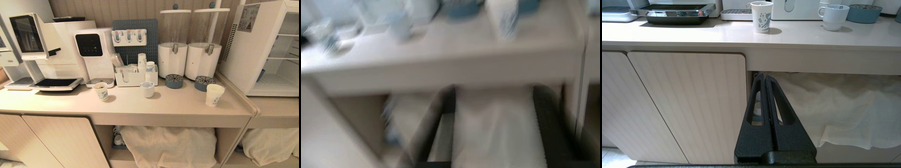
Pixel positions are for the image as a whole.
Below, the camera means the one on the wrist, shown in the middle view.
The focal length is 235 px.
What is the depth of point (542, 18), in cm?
62.8
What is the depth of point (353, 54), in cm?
73.9
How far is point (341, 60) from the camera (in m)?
0.717
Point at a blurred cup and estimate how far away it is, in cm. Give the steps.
Location: (503, 13)
Edge pixels: (487, 12), (518, 14)
Apparent size = sqrt((518 - 487)^2 + (14 - 12)^2) = 31 px
Physical size: about 7.3 cm
Distance = focal length * physical size / apparent size = 235 * 7.3 / 31 = 55.3 cm
